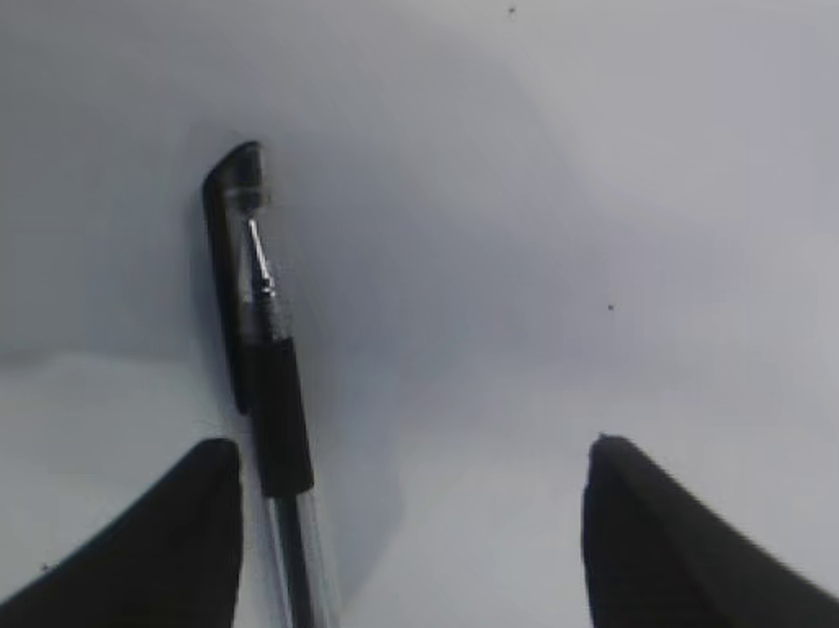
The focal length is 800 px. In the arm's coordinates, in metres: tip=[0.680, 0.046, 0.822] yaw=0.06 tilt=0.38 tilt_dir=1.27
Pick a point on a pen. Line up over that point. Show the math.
Pen: at (270, 394)
Spot straight below the gripper: (381, 438)
Error right in the picture ≈ -0.022 m
Error up in the picture ≈ 0.009 m
Picture right, in the arm's axes = (cos(yaw), sin(yaw)) = (cos(0.06), sin(0.06)) = (0.998, 0.060)
Picture up, in the arm's axes = (-sin(yaw), cos(yaw)) = (-0.060, 0.998)
Move = error right × picture right + error up × picture up = -0.022 × (0.998, 0.060) + 0.009 × (-0.060, 0.998) = (-0.022, 0.008) m
Target = tip + move = (0.680, 0.046) + (-0.022, 0.008) = (0.658, 0.054) m
Distance to move = √((-0.022)² + 0.008²) = 0.023 m
Lined up already (within 0.02 m)? 0.023 ≥ 0.02, so no
